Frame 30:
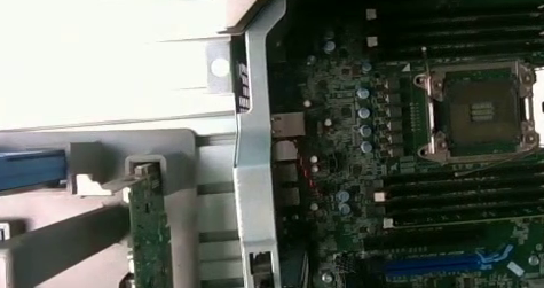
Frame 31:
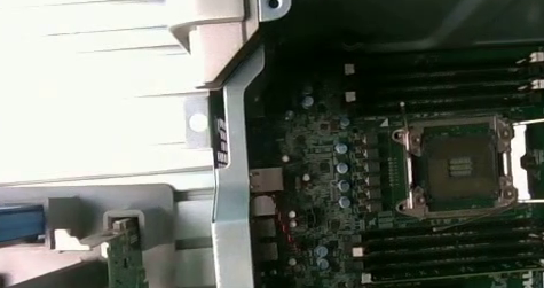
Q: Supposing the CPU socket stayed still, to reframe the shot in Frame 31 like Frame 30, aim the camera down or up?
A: down
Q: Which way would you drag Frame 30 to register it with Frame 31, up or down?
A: down
